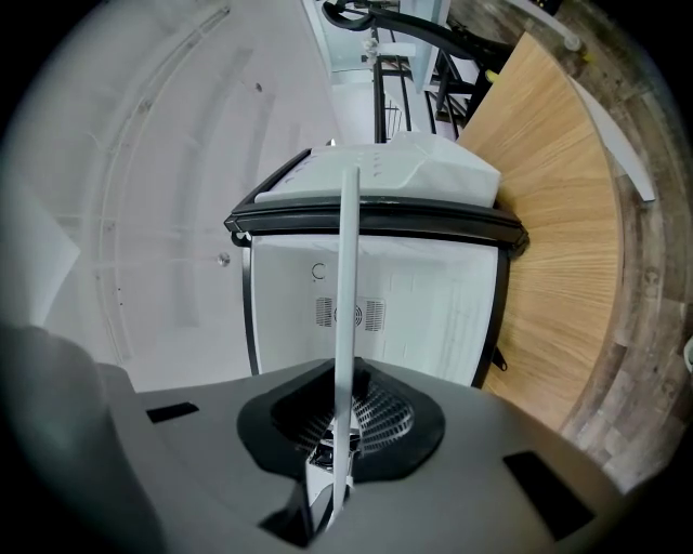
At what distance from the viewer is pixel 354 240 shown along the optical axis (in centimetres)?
8.2

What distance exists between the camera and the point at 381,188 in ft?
0.639

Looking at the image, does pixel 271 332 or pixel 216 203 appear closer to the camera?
pixel 271 332

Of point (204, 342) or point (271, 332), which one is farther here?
point (204, 342)

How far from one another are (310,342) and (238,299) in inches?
95.49

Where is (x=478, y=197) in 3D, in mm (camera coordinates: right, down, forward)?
(174, -106, 172)

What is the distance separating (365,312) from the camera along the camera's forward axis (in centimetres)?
45.0

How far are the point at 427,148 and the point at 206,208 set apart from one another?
2869 millimetres

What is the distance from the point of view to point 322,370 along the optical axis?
0.279 feet

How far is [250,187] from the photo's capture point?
2602 mm

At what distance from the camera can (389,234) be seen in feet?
0.742

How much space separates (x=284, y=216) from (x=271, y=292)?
6.65 inches

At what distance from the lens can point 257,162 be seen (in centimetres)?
260.9

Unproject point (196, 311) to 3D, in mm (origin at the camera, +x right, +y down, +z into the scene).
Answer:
(-2177, 497, 1830)

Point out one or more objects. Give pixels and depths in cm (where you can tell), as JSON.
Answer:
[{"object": "fridge", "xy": [433, 314], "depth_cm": 41.2}, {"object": "shelf", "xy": [394, 89]}]

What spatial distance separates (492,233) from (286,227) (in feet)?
0.953

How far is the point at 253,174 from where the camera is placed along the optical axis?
102.56 inches
